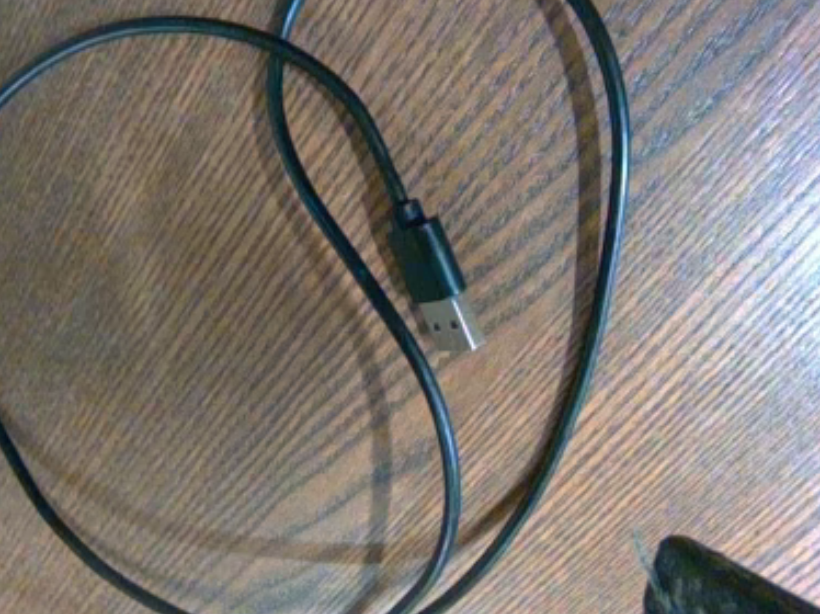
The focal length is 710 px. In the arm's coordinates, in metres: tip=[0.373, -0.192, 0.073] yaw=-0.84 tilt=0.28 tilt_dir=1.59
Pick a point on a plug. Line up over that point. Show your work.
Plug: pixel (433, 275)
Spot straight below the gripper: (385, 371)
Gap right in the image ≈ 0.011 m
Gap up in the image ≈ 0.025 m
Image right, in the arm's axes = (cos(yaw), sin(yaw)) = (cos(-0.84), sin(-0.84)) = (0.667, -0.745)
Image up, in the arm's axes = (-sin(yaw), cos(yaw)) = (0.745, 0.667)
Move = gap right × image right + gap up × image up = 0.011 × (0.667, -0.745) + 0.025 × (0.745, 0.667) = (0.026, 0.008) m
Goal = tip + move = (0.373, -0.192) + (0.026, 0.008) = (0.399, -0.184) m
Distance to move = √(0.026² + 0.008²) = 0.027 m
Lined up before the move (within 0.02 m)? 0.027 ≥ 0.02, so no
